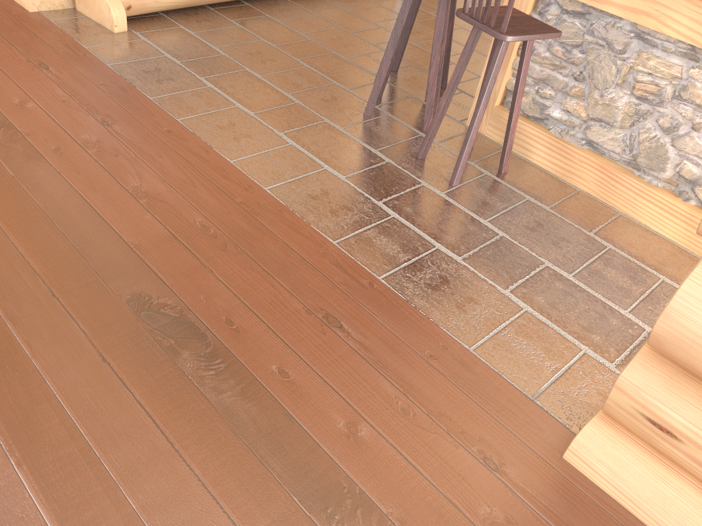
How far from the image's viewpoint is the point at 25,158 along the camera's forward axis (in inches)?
117

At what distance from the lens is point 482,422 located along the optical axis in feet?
7.15

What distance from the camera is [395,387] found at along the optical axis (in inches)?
88.0

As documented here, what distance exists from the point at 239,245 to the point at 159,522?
129 cm

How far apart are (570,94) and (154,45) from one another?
279 centimetres

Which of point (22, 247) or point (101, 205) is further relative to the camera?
point (101, 205)

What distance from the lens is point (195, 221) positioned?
9.18 ft

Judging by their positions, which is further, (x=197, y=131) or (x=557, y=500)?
(x=197, y=131)

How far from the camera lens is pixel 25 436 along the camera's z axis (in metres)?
1.85

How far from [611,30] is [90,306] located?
2908mm

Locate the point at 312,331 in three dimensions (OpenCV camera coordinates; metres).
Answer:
(-0.15, 0.27, 2.39)

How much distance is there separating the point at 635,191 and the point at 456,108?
4.53ft

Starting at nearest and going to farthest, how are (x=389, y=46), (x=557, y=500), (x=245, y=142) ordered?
1. (x=557, y=500)
2. (x=245, y=142)
3. (x=389, y=46)

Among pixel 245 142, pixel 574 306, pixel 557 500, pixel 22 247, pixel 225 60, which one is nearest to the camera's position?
pixel 557 500

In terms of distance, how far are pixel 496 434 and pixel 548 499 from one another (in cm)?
27

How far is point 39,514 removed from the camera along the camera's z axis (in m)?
1.68

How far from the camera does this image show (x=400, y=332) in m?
2.46

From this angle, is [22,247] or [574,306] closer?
[22,247]

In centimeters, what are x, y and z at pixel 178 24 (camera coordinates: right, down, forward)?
(-131, -181, 462)

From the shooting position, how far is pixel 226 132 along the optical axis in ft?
11.4

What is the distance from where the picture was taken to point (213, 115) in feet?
11.8

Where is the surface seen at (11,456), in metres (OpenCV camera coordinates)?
(-1.00, 0.57, 1.80)

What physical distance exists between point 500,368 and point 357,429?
67 cm
